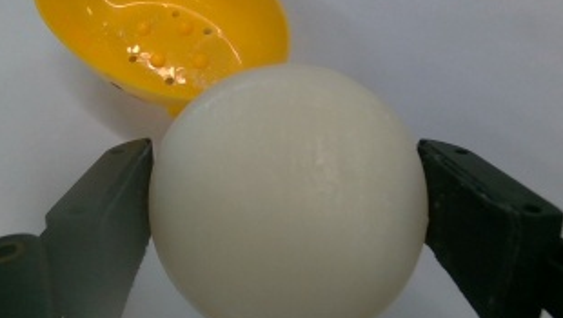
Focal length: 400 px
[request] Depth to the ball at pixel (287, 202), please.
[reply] The camera is 7.5 centimetres from the ball at pixel (287, 202).
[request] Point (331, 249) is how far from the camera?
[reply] That's 7.5 centimetres.
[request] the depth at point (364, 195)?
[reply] It's roughly 7.7 centimetres from the lens.
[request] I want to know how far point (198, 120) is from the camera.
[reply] Its depth is about 7.9 centimetres.
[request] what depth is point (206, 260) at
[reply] It's about 7.6 centimetres away.
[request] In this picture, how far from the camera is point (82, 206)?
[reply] Close to 6.6 centimetres.
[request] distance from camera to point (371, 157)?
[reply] It's about 7.9 centimetres away.
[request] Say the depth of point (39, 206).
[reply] Around 18.7 centimetres.
